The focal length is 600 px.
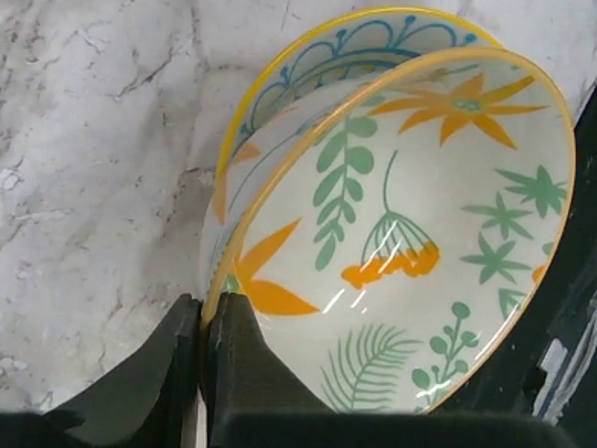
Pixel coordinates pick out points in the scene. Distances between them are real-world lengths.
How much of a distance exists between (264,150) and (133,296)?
0.107 m

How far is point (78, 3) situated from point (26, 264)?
96 millimetres

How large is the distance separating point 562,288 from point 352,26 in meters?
0.204

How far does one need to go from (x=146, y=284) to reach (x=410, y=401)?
0.348ft

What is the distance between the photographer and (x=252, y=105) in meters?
0.189

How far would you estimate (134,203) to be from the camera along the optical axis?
0.224 metres

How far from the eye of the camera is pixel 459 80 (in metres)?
0.165

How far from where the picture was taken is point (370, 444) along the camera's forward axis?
3.4cm

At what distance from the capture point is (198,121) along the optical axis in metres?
0.232

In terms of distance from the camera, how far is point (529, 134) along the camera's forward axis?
17.9cm

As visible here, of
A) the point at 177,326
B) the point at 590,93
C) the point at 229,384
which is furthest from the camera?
the point at 590,93

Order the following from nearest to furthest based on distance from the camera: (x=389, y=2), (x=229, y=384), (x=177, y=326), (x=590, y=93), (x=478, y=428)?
1. (x=478, y=428)
2. (x=229, y=384)
3. (x=177, y=326)
4. (x=389, y=2)
5. (x=590, y=93)

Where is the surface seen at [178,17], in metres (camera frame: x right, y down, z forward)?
(-0.046, -0.079, 0.225)

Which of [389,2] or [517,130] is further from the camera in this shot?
[389,2]

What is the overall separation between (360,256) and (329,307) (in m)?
0.020

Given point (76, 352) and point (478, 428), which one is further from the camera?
point (76, 352)

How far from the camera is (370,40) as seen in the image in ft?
0.632

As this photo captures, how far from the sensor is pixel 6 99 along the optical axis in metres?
0.202

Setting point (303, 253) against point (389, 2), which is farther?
point (389, 2)

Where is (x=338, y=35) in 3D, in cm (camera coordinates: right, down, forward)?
(1.2, -5.8, 18.8)

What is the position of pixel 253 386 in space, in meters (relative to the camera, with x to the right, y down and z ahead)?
(-0.007, 0.024, 0.088)

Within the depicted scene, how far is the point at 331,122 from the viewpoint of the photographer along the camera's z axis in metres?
0.131

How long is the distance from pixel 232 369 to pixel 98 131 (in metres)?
0.149
